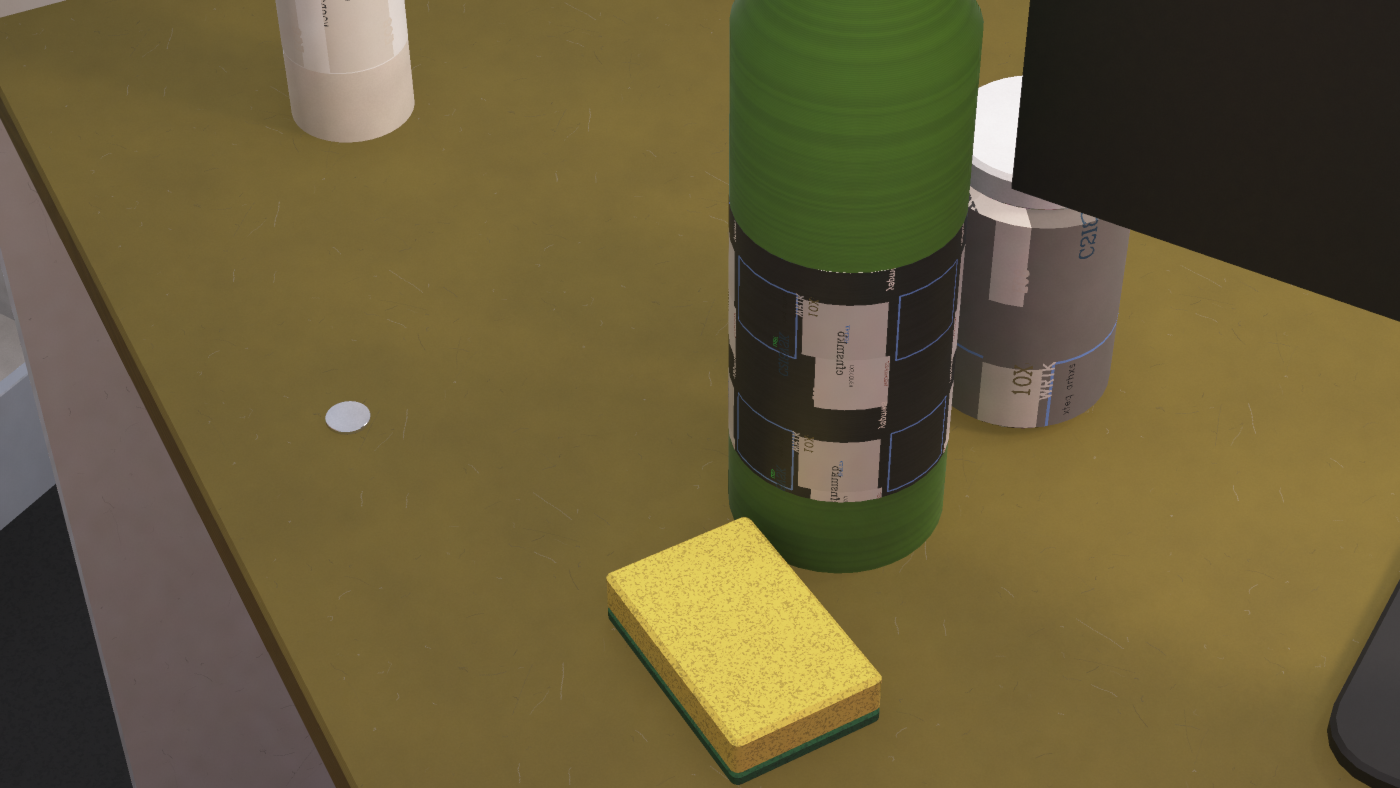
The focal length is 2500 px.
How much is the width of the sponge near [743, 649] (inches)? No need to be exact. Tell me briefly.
3 inches, roughly.
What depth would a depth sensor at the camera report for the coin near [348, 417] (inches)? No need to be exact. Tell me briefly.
Estimated at 42 inches.
